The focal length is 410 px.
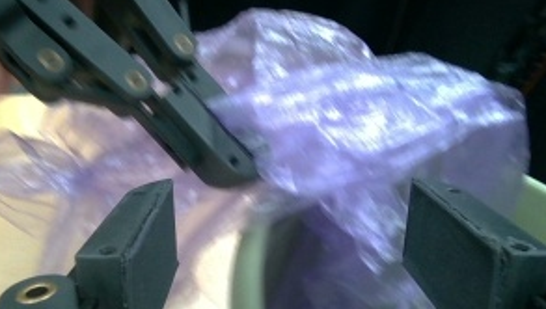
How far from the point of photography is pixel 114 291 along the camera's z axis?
63mm

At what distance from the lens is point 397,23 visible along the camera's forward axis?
1514 mm

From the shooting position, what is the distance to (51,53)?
0.11 metres

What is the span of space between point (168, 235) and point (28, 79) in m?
0.07

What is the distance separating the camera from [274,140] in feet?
0.45

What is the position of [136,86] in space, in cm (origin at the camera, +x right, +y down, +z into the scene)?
(-3.9, -2.0, 11.7)

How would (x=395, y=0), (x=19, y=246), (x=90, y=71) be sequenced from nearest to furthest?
1. (x=90, y=71)
2. (x=19, y=246)
3. (x=395, y=0)

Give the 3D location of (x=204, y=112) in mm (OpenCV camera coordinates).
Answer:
(-21, -13, 125)

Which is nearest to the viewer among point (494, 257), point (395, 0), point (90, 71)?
point (494, 257)

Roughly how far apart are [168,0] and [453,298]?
0.396 ft

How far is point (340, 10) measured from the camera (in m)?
1.54

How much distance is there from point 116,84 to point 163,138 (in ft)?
0.07

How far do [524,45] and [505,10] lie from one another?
0.54 meters

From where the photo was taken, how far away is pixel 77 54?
11.1cm

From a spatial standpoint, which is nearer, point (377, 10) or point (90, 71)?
point (90, 71)

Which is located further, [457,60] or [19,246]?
[457,60]

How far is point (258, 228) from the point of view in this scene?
0.15 metres

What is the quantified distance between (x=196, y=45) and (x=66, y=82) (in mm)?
41

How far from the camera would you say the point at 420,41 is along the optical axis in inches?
61.30

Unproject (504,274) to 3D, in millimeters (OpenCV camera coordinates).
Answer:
(39, 20, 69)

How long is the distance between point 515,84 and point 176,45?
2114mm

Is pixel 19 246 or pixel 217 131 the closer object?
pixel 217 131

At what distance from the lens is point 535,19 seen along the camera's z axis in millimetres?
1741
